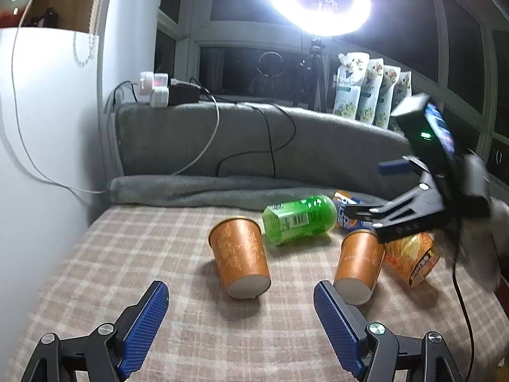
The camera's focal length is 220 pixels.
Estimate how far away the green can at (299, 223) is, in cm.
35.3
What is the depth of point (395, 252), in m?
0.28
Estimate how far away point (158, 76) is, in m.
0.35
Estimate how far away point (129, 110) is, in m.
0.38
